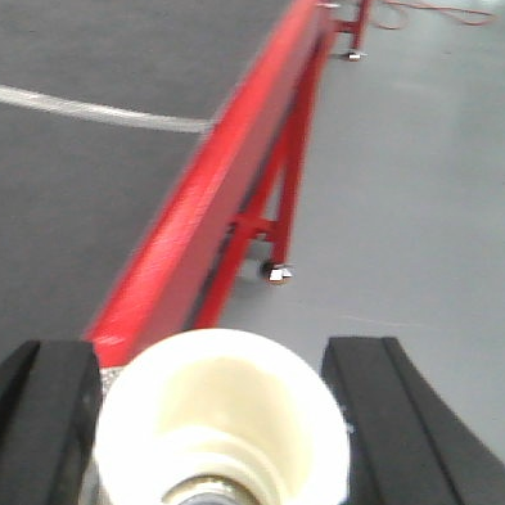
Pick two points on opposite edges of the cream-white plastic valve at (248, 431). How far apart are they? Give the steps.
Real size ≈ 3.8 cm
Edges: (97, 431), (346, 431)
Size in the image = 346 − 97 = 249 px
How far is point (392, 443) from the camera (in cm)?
8.7
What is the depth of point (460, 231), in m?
2.36
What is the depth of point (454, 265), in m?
2.21
